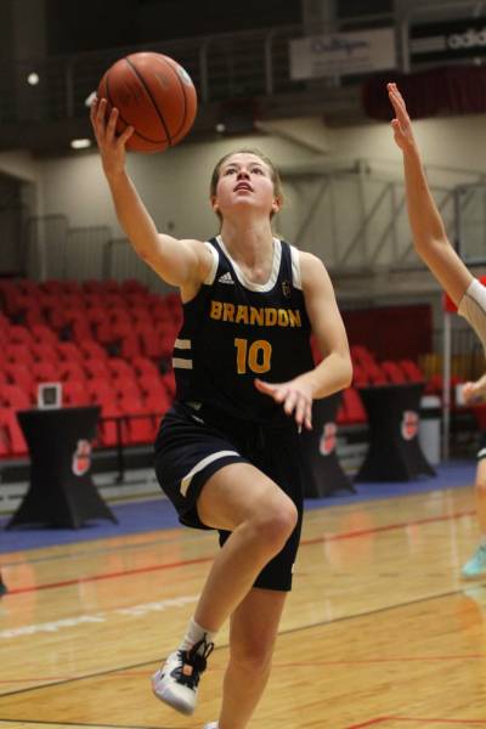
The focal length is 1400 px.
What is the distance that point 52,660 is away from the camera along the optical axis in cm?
679

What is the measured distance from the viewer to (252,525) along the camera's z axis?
3.98 meters

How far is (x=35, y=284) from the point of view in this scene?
2070 cm

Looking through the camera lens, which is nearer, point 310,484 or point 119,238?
point 310,484

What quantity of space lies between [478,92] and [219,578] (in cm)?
1708

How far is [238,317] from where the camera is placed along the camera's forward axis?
14.4 ft

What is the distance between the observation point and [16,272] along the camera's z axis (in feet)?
81.0

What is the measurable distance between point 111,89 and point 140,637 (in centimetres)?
383

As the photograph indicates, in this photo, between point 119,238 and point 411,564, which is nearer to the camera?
point 411,564

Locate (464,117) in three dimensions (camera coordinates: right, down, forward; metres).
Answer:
(3.67, -4.09, 23.23)

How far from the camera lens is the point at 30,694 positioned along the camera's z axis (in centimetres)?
598

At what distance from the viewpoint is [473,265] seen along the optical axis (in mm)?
16781

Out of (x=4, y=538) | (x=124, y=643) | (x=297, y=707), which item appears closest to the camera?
(x=297, y=707)

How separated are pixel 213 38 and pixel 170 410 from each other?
18719mm

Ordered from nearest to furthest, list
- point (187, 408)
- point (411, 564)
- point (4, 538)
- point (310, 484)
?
point (187, 408) → point (411, 564) → point (4, 538) → point (310, 484)

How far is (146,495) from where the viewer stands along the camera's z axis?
15266 millimetres

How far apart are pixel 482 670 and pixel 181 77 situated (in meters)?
3.00

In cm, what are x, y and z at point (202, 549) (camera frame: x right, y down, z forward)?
(-32, 145, 1098)

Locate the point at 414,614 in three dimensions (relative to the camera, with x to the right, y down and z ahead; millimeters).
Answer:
(941, 1367, 7680)

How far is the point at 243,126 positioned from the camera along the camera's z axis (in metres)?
21.8

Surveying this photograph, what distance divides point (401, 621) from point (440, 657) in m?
1.08

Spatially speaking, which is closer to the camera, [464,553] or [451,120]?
[464,553]

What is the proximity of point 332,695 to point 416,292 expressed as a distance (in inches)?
654
